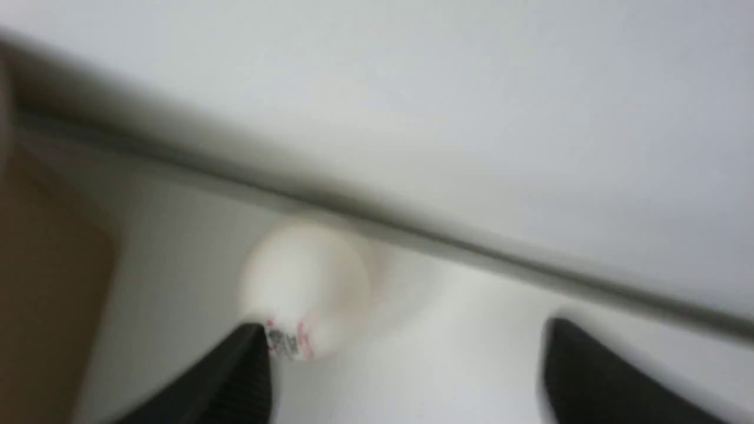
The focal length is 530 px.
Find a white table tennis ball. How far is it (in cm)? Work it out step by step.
Pixel: (304, 290)
Endpoints: (240, 287), (369, 287)
Apparent size = 369 − 240 = 129 px
True size ≈ 3.7 cm
Distance = focal length × true size / apparent size = 530 × 3.7 / 129 = 15.2 cm
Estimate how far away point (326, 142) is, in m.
0.109
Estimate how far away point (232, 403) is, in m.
0.093
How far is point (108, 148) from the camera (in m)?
0.201
